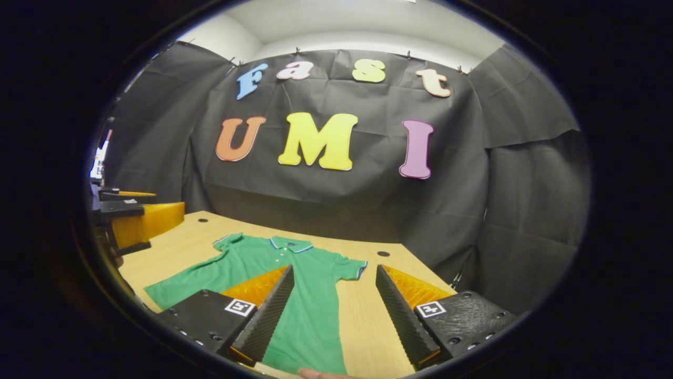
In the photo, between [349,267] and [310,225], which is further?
[310,225]

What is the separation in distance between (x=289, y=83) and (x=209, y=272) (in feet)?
3.501

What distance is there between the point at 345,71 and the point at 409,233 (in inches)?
42.37

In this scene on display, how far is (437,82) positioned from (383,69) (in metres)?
0.348

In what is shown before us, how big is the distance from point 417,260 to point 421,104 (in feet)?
2.814

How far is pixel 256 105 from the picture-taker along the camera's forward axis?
767 millimetres

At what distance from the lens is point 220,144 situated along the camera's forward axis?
0.755 meters

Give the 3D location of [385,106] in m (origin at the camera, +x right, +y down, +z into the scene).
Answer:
(0.235, -0.504, 0.717)

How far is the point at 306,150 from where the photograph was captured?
28.56 inches

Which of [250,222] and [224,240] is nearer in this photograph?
[224,240]

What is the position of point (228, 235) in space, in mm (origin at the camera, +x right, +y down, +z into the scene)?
(-443, 186, 552)

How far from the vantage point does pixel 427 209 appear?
2.248ft

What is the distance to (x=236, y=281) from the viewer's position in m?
0.306

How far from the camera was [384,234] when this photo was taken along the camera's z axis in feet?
2.446

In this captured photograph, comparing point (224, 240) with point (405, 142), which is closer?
point (224, 240)

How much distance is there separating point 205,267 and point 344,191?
23.94 inches

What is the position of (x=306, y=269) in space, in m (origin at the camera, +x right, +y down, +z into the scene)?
(-0.096, 0.253, 0.445)

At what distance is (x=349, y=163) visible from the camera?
2.321ft

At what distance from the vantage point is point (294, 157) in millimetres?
729

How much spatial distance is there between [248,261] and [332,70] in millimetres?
1143
